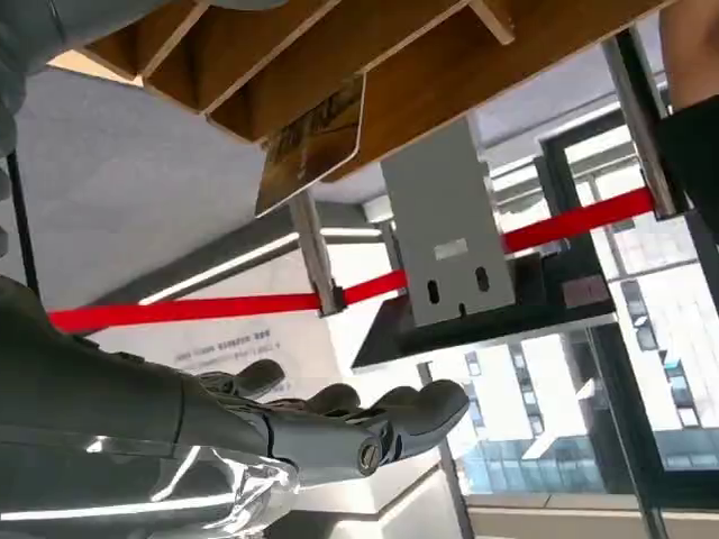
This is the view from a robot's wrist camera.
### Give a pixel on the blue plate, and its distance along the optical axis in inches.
There isn't a blue plate in this view.

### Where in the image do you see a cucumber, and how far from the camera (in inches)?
I can't spot any cucumber.

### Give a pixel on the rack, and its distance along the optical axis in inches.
<443, 66>, 7.0 inches

